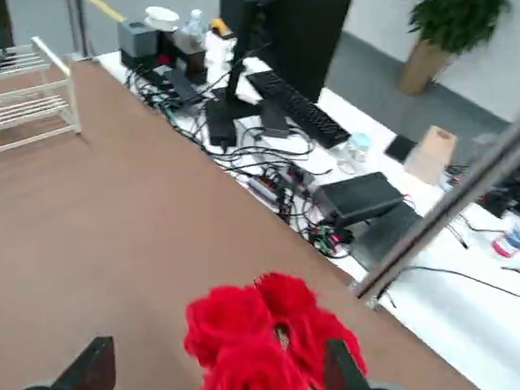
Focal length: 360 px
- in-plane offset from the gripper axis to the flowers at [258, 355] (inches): 0.8 right, 3.3 down
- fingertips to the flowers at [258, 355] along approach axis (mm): 155
